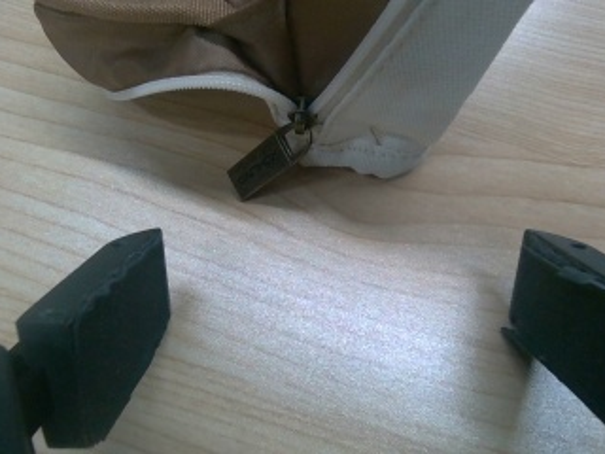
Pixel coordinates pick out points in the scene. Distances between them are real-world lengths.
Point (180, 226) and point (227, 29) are 54 millimeters apart.
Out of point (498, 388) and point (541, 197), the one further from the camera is point (541, 197).
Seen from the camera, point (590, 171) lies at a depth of 123 millimeters.
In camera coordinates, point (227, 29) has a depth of 85 millimeters.
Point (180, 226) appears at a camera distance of 116 millimeters.
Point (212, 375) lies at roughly 98 millimeters from the camera.
